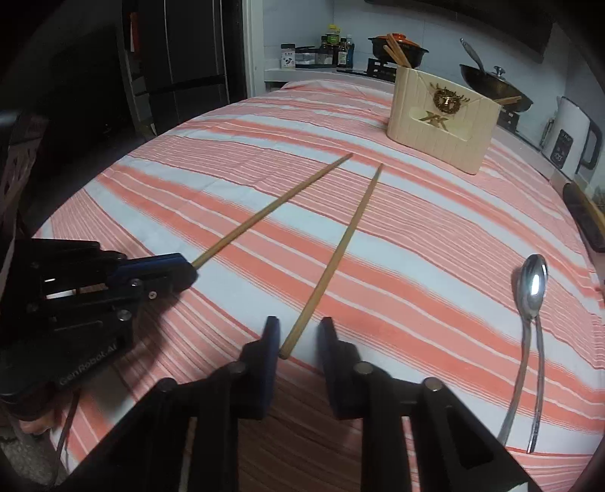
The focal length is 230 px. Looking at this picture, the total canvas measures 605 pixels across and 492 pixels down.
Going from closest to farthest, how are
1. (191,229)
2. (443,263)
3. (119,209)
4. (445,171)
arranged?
(443,263), (191,229), (119,209), (445,171)

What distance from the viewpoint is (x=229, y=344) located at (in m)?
0.12

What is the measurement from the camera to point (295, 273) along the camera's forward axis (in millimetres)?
146

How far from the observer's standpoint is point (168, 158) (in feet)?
0.86

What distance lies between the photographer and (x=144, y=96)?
133.6 cm

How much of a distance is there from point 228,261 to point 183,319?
50 millimetres

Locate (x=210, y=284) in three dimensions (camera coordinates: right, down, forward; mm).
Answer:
(-56, 14, 140)

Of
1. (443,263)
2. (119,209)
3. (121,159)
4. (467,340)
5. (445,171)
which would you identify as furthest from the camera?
(121,159)

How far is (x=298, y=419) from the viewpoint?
0.09m

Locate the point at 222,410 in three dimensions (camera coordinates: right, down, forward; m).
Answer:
(-0.023, 0.044, 0.056)

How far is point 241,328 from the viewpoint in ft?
0.40

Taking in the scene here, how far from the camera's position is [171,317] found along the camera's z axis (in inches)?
4.87

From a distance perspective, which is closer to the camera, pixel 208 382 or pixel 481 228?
pixel 208 382

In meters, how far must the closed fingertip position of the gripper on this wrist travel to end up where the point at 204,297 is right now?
0.06

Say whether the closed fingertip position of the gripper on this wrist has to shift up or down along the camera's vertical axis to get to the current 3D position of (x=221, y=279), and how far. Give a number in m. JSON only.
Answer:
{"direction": "up", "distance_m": 0.025}

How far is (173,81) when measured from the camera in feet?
2.53

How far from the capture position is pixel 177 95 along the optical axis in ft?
2.72

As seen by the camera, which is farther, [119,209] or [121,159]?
[121,159]

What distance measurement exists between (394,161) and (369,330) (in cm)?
21.7

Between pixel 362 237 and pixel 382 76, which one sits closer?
pixel 362 237

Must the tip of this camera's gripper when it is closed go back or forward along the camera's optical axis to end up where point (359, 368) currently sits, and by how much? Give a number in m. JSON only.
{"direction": "back", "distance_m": 0.054}

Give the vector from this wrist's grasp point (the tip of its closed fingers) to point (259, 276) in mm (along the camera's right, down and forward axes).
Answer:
(-26, -27, 15)

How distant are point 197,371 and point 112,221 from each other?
0.624ft

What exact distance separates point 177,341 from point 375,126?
1.291ft

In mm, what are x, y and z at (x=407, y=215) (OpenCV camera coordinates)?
(94, -39, 183)

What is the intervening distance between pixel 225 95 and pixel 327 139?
72.6 centimetres

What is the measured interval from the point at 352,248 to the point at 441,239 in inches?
3.20
